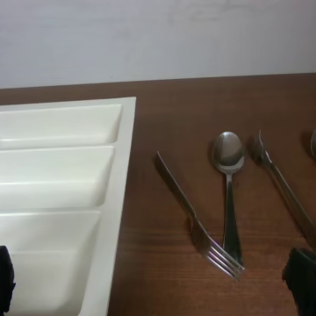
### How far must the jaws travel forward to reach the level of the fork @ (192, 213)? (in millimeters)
In the pointing direction, the distance still to close between the jaws and the fork @ (192, 213) is 183mm.

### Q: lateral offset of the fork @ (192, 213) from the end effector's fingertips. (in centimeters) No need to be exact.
In the left-right direction, the fork @ (192, 213) is displaced from the claw by 5cm to the right.

